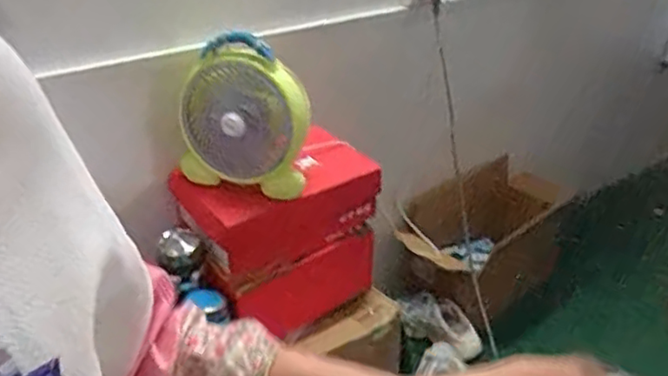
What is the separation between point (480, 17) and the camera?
56.36 inches

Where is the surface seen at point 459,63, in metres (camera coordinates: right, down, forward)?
(0.300, -0.297, 1.517)

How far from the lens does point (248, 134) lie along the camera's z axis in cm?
105.1

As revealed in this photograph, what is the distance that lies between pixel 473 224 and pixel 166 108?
83.5 cm

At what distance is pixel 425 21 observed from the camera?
148.7 cm

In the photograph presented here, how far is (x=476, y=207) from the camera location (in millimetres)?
1544

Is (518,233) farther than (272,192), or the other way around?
(518,233)

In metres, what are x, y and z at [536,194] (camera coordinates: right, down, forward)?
(0.458, 0.015, 1.437)

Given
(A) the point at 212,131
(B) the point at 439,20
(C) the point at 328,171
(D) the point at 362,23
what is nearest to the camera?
(A) the point at 212,131

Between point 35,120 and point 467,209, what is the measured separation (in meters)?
1.395

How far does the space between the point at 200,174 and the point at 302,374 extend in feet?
2.408

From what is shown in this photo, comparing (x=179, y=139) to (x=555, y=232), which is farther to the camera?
(x=555, y=232)

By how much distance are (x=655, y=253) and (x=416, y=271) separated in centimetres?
60.1

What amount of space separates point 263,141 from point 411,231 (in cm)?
64.1

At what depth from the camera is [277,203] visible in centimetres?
106.8

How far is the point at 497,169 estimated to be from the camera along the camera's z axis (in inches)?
58.55

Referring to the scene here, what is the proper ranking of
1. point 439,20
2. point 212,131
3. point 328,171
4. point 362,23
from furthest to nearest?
point 362,23, point 439,20, point 328,171, point 212,131

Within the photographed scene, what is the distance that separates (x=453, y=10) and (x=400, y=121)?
351 millimetres

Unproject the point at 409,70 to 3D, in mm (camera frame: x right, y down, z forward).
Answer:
(190, -295, 1595)

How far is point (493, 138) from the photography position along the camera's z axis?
1.472 meters

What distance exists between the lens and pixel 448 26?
1.464 meters

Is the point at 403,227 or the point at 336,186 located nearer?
the point at 336,186

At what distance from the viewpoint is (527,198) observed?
4.882 feet
